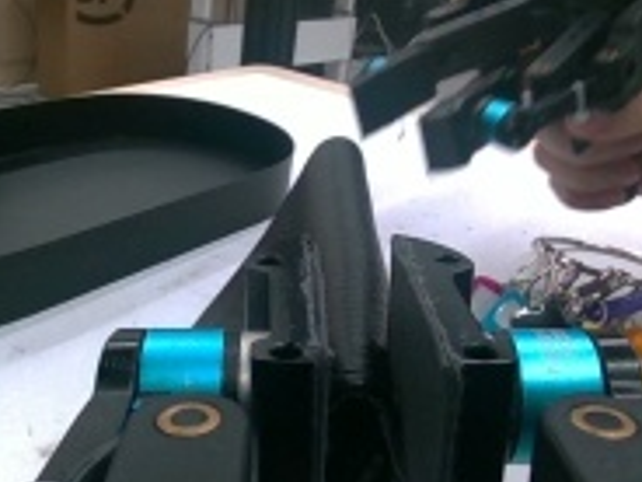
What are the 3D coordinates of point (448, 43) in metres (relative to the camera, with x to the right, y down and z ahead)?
(0.049, -0.076, 0.302)

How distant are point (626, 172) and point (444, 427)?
0.963 feet

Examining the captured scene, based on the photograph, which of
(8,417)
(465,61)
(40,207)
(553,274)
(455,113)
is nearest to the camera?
(8,417)

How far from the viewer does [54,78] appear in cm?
268.8

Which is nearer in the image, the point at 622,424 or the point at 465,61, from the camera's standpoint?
the point at 622,424

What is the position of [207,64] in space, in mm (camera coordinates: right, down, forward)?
(-356, -543, 2383)

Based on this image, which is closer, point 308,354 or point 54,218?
point 308,354

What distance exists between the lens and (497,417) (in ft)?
0.266

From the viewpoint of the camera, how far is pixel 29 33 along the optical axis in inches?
108.35

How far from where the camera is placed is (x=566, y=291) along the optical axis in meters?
0.346

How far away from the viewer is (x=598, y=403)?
76mm

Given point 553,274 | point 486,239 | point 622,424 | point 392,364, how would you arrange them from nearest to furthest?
point 622,424
point 392,364
point 553,274
point 486,239

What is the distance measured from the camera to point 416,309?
0.314 feet

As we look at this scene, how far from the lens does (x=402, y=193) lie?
1.584ft

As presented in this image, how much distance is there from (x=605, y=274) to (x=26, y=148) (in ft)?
1.078

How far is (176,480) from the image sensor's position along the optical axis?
63 millimetres

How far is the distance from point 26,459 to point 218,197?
176 mm

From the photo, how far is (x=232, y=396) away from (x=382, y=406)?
27 millimetres

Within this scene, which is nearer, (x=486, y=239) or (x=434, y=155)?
(x=434, y=155)

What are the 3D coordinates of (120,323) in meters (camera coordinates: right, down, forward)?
(-0.082, 0.033, 0.302)

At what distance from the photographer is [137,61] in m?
2.722

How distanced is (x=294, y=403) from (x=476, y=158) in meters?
0.505

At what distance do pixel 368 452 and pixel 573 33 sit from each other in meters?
0.230
